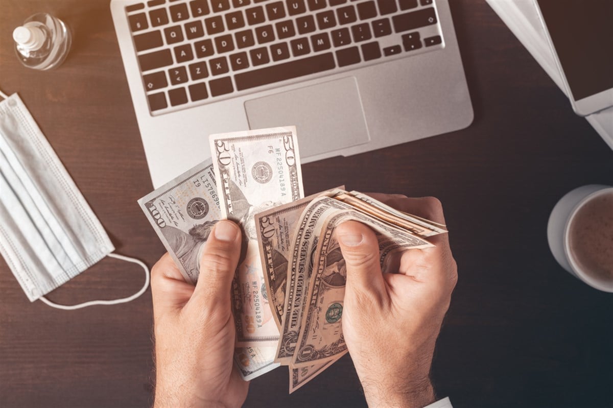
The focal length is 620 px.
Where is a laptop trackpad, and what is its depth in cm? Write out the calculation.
Position in the image: (314, 116)
Edge pixels: (245, 110), (364, 119)
Apparent size = sqrt((364 - 245)^2 + (119 - 110)^2) = 119 px
True size: about 10.2 cm
Distance from the camera = focal length * true size / apparent size = 620 * 10.2 / 119 = 53.1 cm
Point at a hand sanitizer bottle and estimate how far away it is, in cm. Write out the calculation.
Position in the image: (42, 42)
Edge pixels: (17, 55), (67, 27)
Apparent size = sqrt((67 - 17)^2 + (55 - 27)^2) = 57 px
True size: about 4.9 cm
Distance from the camera = focal length * true size / apparent size = 620 * 4.9 / 57 = 53.3 cm
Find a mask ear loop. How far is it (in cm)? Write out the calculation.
Position in the image: (106, 301)
Edge pixels: (47, 305), (149, 273)
Apparent size = sqrt((149 - 47)^2 + (305 - 273)^2) = 107 px
True size: about 9.5 cm
Distance from the camera = focal length * true size / apparent size = 620 * 9.5 / 107 = 55.0 cm
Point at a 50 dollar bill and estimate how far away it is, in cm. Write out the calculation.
Position in the image: (248, 196)
Edge pixels: (252, 345), (257, 129)
Apparent size = sqrt((257 - 252)^2 + (345 - 129)^2) = 216 px
True size: about 17.6 cm
Distance from the camera = focal length * true size / apparent size = 620 * 17.6 / 216 = 50.5 cm
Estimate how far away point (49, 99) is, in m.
0.542
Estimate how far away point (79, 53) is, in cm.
54.1
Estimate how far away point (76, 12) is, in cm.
53.7
